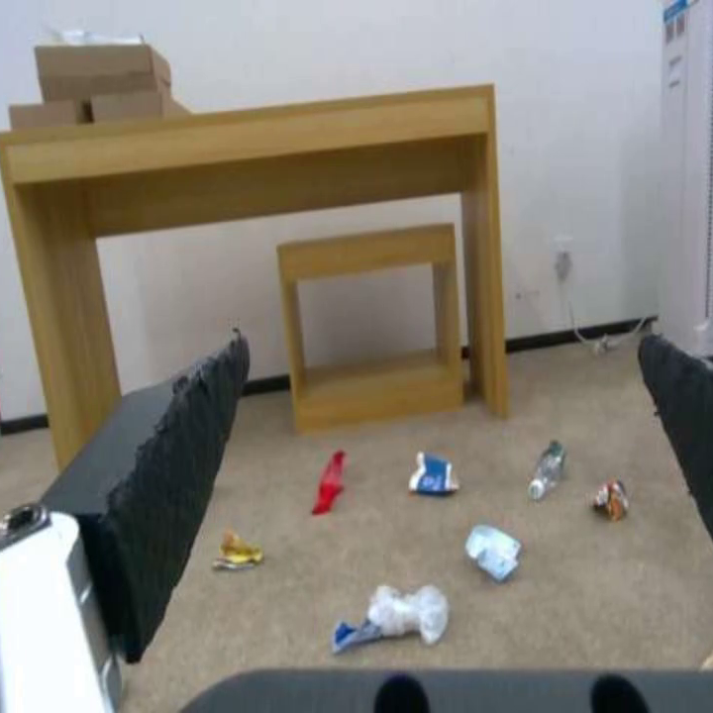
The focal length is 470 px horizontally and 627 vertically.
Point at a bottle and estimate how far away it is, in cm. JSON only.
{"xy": [551, 468], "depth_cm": 113.2}
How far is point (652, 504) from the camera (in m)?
1.031
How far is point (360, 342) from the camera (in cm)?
204.0
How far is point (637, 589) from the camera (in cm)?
82.2
